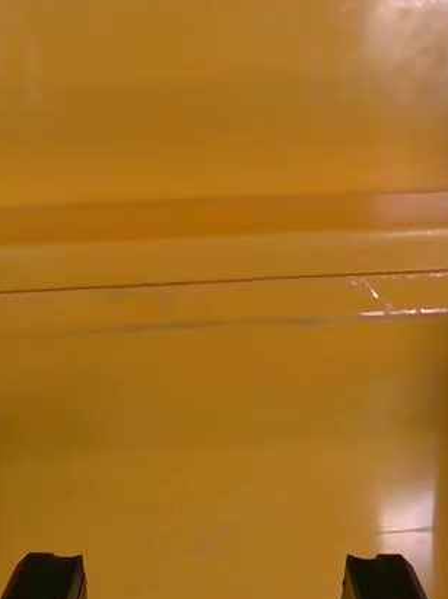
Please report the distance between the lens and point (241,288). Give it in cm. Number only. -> 19.2
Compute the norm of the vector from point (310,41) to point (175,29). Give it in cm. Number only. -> 5.4
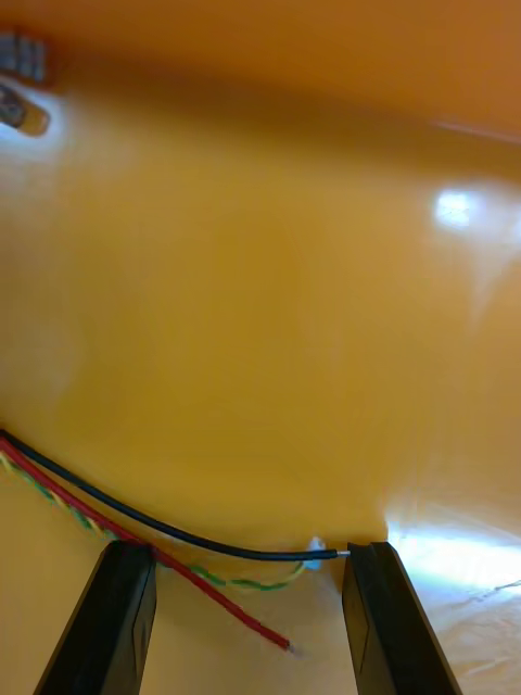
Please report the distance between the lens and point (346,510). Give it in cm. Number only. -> 9.9
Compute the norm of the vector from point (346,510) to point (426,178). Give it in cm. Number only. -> 7.3
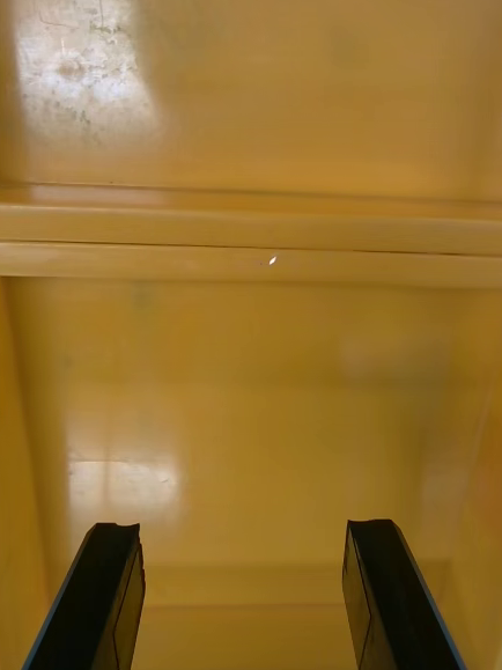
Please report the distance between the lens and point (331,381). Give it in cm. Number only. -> 28.9
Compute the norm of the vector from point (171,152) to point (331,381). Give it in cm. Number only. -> 16.5
